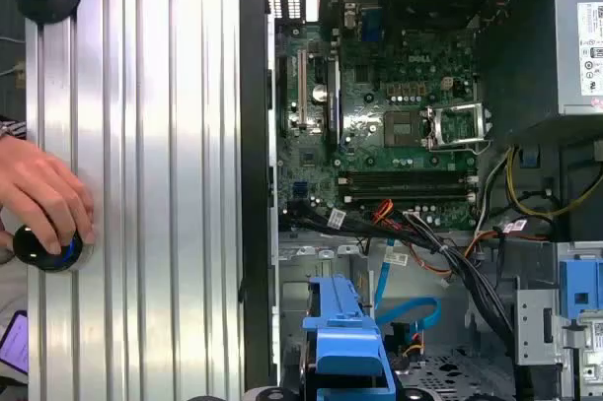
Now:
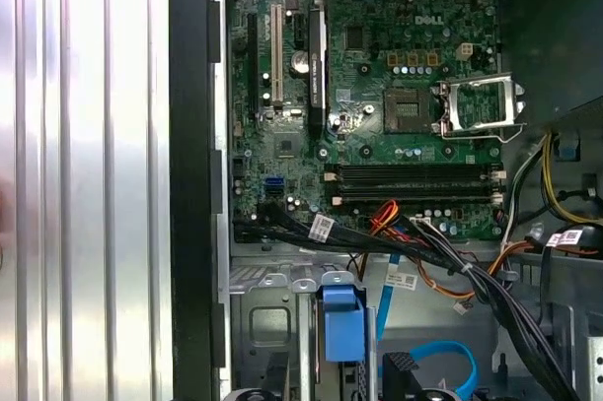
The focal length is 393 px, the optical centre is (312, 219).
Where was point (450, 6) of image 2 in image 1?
[436, 48]
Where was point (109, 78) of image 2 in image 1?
[172, 105]
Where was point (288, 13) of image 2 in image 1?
[311, 56]
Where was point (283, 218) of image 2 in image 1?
[308, 212]
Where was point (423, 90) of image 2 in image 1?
[415, 113]
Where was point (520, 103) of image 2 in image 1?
[488, 124]
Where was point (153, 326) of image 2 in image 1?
[207, 295]
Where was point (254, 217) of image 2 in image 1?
[285, 211]
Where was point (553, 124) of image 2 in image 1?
[516, 140]
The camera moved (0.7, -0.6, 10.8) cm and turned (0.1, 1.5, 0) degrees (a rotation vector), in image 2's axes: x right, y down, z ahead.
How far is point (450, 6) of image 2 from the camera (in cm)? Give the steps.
Match in image 1: (436, 48)
Lens distortion: small
Without the rotation = (436, 48) rotated by (-0.1, -1.5, 0) degrees = (425, 50)
Disparity in y = 50 − 6 = 44 px
Pixels from centre = 50 − 219 = -169 px
Depth = (focal length × move down − pixels from centre × move ahead) ÷ disparity = (393 × (-0.6) − (-169) × 10.8) ÷ 44 = (-235.8 − (-1825.2)) ÷ 44 = 1589.4 ÷ 44 = 36.1 cm
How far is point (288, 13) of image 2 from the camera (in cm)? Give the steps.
Match in image 1: (311, 56)
Lens distortion: small
Without the rotation = (311, 56) rotated by (-0.1, -1.5, 0) degrees = (301, 57)
Disparity in y = 57 − 13 = 44 px
Pixels from centre = 57 − 219 = -162 px
Depth = (focal length × move down − pixels from centre × move ahead) ÷ disparity = (393 × (-0.6) − (-162) × 10.8) ÷ 44 = (-235.8 − (-1749.6)) ÷ 44 = 1513.8 ÷ 44 = 34.4 cm
